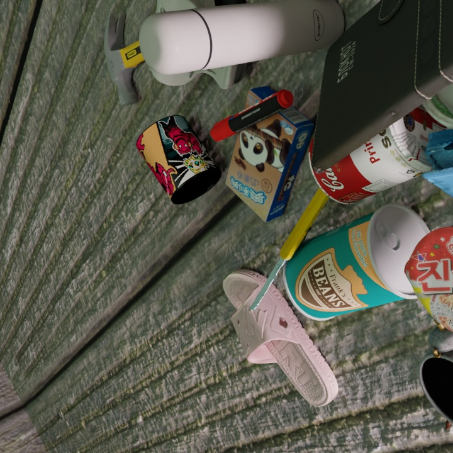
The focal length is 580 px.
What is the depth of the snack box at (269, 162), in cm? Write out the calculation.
Edge pixels: (294, 107), (263, 221)
Real size ~ 14.9 cm
Size in the image = sqrt((294 - 263)**2 + (221 - 107)**2) = 118 px
Distance = focal length * real size / size in the image = 580 * 14.9 / 118 = 73.2 cm
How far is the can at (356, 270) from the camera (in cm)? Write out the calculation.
Edge pixels: (284, 266), (429, 231)
Real size ~ 16.5 cm
Size in the image = sqrt((429 - 284)**2 + (266 - 231)**2) = 149 px
Distance = focal length * real size / size in the image = 580 * 16.5 / 149 = 64.2 cm
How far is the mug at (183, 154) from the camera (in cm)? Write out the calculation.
Edge pixels: (155, 122), (202, 194)
Real size ~ 12.6 cm
Size in the image = sqrt((202 - 155)**2 + (194 - 122)**2) = 86 px
Distance = focal length * real size / size in the image = 580 * 12.6 / 86 = 85.0 cm
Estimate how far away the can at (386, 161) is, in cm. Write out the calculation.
Edge pixels: (326, 194), (445, 127)
Real size ~ 13.6 cm
Size in the image = sqrt((445 - 326)**2 + (194 - 127)**2) = 137 px
Distance = focal length * real size / size in the image = 580 * 13.6 / 137 = 57.6 cm
